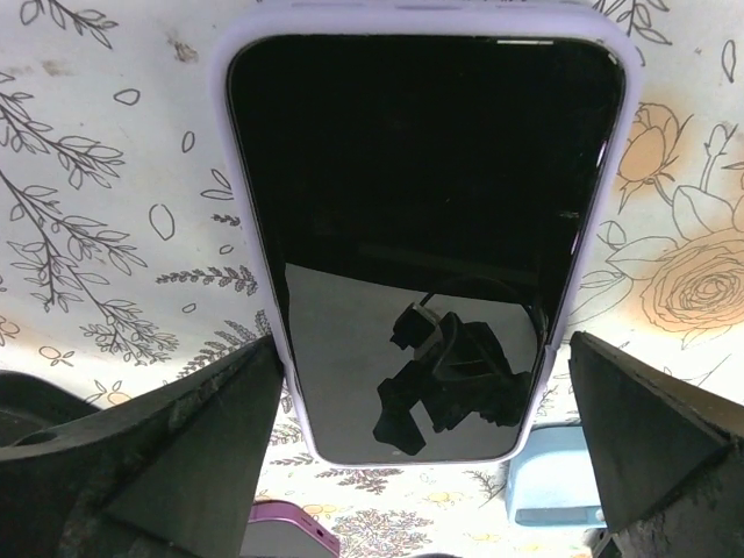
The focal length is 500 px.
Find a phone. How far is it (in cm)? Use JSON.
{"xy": [426, 119], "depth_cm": 9.1}
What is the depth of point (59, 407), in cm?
15.8
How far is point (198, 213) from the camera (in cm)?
11.5
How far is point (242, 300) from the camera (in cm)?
13.6
